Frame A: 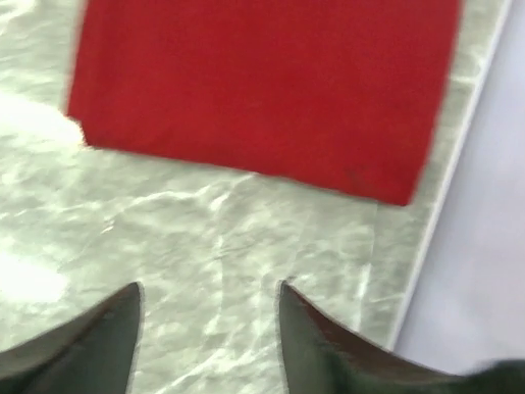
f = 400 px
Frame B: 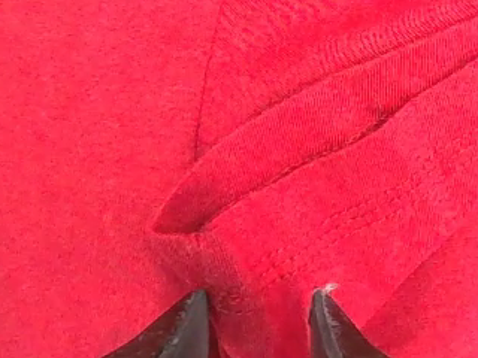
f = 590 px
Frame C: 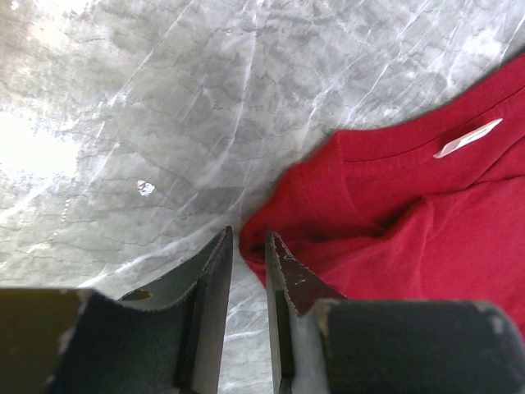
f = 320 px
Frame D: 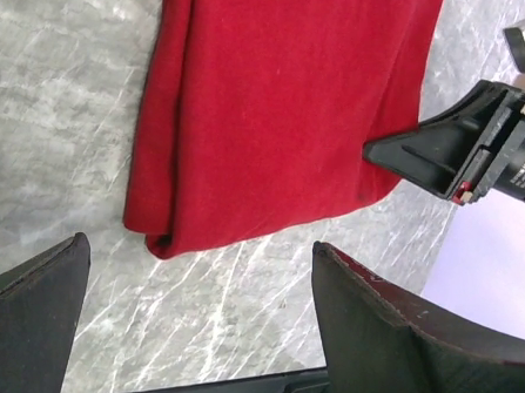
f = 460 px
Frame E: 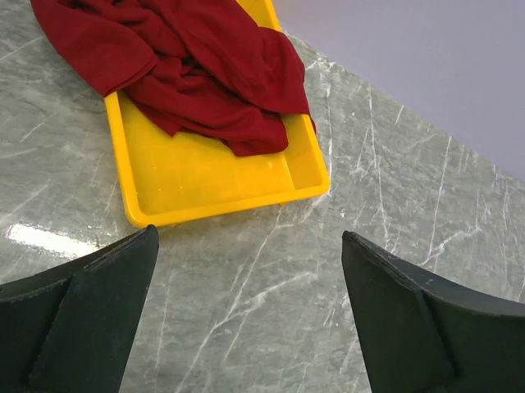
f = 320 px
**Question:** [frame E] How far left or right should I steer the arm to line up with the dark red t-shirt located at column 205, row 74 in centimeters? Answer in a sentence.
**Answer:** Measured sideways from the fingers, the position of the dark red t-shirt located at column 205, row 74 is 6.8 centimeters to the left.

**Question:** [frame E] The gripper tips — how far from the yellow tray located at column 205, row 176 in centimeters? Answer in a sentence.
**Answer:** Distance from the claw tips to the yellow tray located at column 205, row 176 is estimated at 26.5 centimeters.

